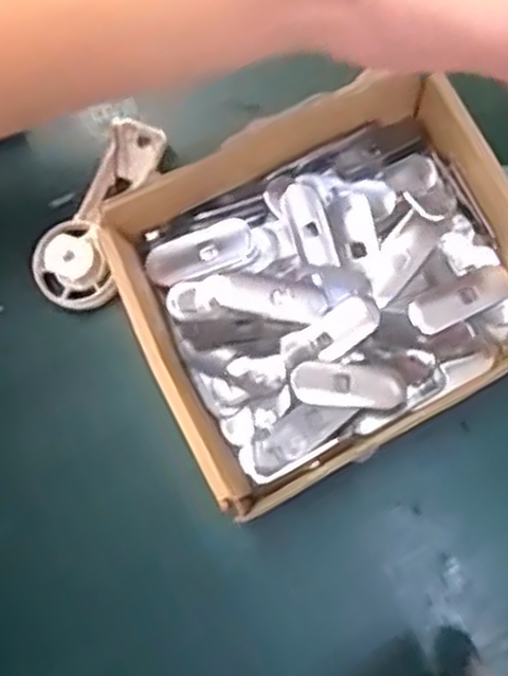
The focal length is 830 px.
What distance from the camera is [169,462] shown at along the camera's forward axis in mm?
400

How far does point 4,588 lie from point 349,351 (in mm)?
180

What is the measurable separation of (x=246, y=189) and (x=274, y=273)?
0.042 meters

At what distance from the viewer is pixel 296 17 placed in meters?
0.253

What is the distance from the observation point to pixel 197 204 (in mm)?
382

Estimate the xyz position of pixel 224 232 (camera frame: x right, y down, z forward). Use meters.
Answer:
(-0.014, -0.053, 0.405)

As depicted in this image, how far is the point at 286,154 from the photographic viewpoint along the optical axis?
38.0cm

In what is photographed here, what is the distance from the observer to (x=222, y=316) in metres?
0.384

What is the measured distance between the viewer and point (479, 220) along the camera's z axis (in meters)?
0.385

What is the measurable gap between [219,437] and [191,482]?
0.032 meters

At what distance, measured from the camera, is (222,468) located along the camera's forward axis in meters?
0.376

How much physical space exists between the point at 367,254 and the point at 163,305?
0.098 meters

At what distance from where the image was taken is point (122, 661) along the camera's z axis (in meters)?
0.383

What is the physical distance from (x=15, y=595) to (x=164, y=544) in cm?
6.5

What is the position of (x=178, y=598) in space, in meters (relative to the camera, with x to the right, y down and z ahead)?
(-0.031, 0.110, 0.388)

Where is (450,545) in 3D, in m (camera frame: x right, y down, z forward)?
(0.088, 0.090, 0.382)

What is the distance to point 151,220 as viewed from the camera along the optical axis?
0.381 metres
